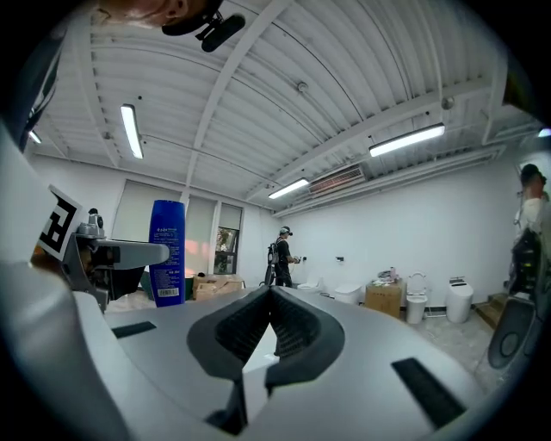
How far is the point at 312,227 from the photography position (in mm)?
3654

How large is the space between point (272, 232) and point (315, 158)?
296.3 cm

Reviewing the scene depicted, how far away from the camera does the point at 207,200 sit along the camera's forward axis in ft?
11.017

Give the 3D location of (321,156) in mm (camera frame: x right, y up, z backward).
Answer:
(752, 1057, -1856)

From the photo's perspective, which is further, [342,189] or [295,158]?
[342,189]

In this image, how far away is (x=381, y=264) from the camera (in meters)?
2.111

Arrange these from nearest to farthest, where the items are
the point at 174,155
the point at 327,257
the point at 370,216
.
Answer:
the point at 174,155 < the point at 370,216 < the point at 327,257

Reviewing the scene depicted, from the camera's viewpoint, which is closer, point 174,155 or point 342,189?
point 174,155

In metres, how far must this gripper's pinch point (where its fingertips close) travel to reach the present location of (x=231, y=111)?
2.015

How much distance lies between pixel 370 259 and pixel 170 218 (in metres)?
3.156

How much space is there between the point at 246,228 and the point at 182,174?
2265 millimetres

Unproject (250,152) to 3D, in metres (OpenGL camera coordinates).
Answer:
(-0.423, 1.249, -2.126)

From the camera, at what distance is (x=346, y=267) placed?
2.681 metres

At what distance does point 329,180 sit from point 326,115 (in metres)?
1.363

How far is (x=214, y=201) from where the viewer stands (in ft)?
11.452

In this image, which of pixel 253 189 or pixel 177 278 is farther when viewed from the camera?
pixel 253 189

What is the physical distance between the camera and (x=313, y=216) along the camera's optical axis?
368.2 centimetres

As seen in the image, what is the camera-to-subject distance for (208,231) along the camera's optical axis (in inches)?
129.40

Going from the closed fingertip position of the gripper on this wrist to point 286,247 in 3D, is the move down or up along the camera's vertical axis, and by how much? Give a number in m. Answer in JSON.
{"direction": "down", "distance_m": 0.397}

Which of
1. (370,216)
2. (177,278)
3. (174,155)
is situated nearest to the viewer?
(177,278)

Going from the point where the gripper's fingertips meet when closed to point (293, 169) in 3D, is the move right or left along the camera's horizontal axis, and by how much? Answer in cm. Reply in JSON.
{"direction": "right", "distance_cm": 35.9}

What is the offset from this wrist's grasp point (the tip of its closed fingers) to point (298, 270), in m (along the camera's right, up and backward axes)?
(0.731, -1.366, -3.597)

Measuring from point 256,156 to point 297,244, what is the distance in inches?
108.16

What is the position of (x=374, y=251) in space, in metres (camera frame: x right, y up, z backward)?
(2.083, -0.598, -2.286)

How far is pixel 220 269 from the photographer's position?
342.8 cm

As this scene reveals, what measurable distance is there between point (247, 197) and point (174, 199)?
1946 mm

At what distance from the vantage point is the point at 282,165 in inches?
97.04
